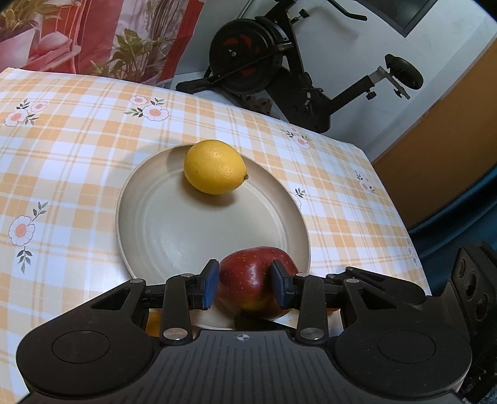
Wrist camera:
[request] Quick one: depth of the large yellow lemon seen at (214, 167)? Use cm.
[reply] About 21.3 cm.
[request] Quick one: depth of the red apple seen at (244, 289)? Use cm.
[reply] About 14.1 cm.
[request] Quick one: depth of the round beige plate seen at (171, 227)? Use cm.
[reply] About 21.1 cm.
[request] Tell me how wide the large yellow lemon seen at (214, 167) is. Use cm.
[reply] 5.7 cm wide.
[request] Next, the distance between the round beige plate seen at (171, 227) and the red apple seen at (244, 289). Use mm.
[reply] That's roughly 103 mm.
